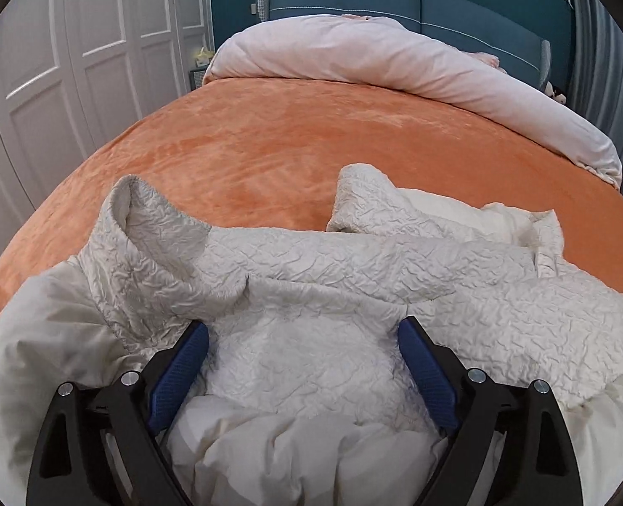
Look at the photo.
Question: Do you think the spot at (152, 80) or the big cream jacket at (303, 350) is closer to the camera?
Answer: The big cream jacket at (303, 350).

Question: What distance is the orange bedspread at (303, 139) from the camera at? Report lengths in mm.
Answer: 331 mm.

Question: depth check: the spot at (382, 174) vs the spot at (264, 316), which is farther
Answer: The spot at (382, 174).

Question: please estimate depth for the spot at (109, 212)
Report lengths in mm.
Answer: 92 mm.

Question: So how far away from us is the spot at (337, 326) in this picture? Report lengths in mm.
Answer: 114 mm.

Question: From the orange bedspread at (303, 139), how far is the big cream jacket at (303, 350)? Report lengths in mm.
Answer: 298 mm.

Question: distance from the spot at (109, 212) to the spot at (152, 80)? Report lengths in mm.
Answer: 1505 mm.

